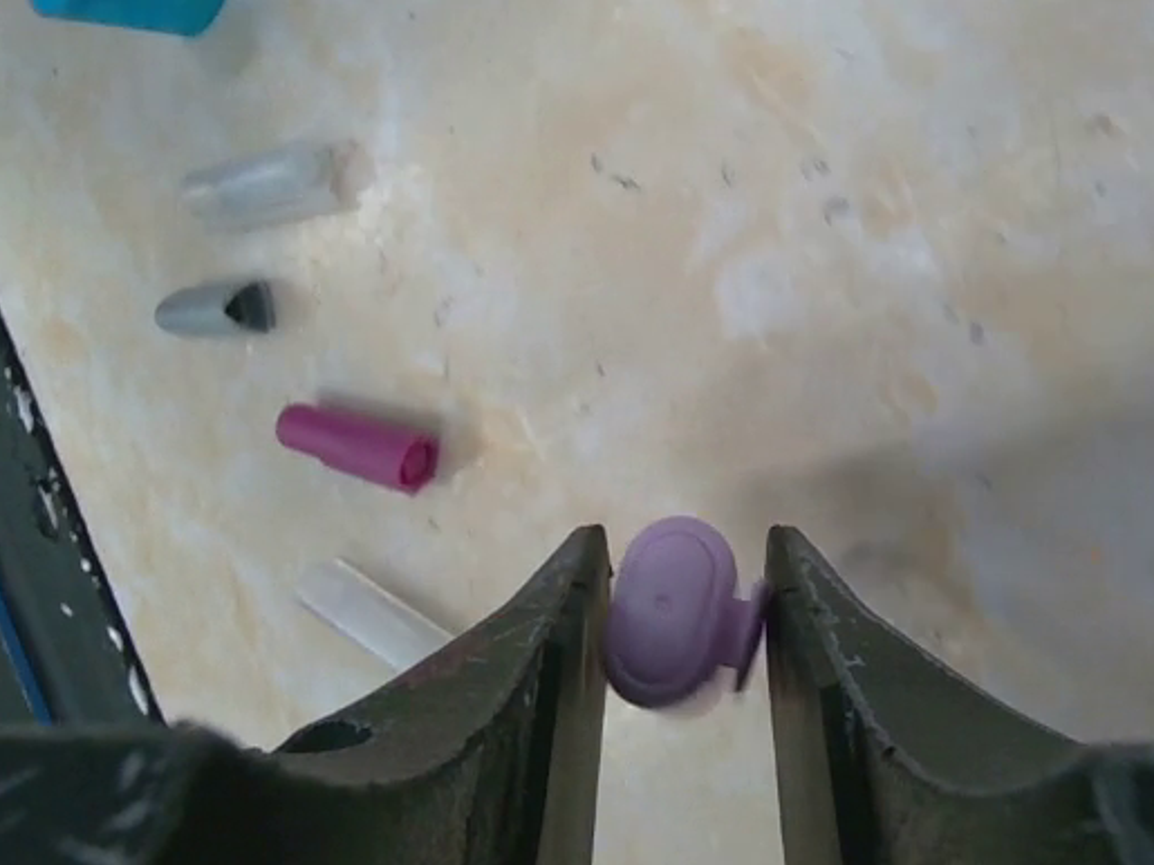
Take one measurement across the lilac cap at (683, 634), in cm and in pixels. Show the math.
True size ≈ 2.5 cm
Edge pixels: (671, 706), (703, 523)
Apparent size = √((703 − 671)² + (706 − 523)²) = 186 px
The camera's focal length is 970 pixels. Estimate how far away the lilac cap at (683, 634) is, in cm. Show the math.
Depth = focal length × true size ÷ apparent size = 970 × 2.5 ÷ 186 = 13.0 cm
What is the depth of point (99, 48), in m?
0.237
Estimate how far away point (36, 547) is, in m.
0.310
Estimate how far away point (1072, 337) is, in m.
0.132
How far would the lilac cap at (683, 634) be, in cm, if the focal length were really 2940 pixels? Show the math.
Depth = focal length × true size ÷ apparent size = 2940 × 2.5 ÷ 186 = 39.5 cm
